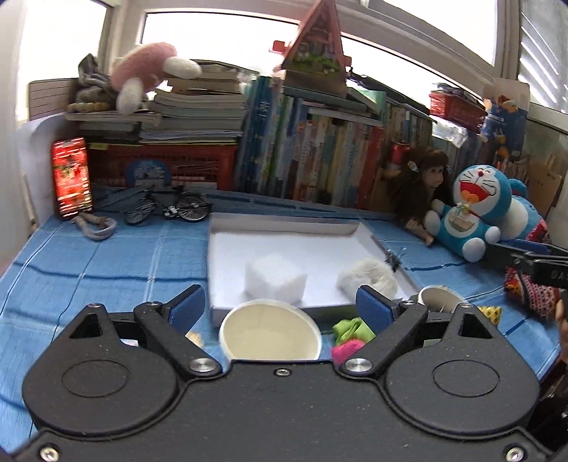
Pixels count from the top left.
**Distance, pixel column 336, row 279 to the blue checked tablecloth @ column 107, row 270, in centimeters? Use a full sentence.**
The distance of pixel column 336, row 279 from the blue checked tablecloth @ column 107, row 270 is about 34.2 centimetres.

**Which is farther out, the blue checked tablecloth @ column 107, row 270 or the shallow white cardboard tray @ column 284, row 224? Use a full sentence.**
Depth comparison of the blue checked tablecloth @ column 107, row 270 and the shallow white cardboard tray @ column 284, row 224: the farther is the shallow white cardboard tray.

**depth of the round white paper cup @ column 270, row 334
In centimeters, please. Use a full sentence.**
Relative to the camera, the round white paper cup @ column 270, row 334 sits at a depth of 21.3 centimetres.

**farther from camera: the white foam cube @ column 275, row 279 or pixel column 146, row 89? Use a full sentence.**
Of the white foam cube @ column 275, row 279 and pixel column 146, row 89, the one farther from the camera is pixel column 146, row 89.

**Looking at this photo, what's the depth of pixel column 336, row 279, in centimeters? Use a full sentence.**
Pixel column 336, row 279 lies at roughly 39.8 centimetres from the camera.

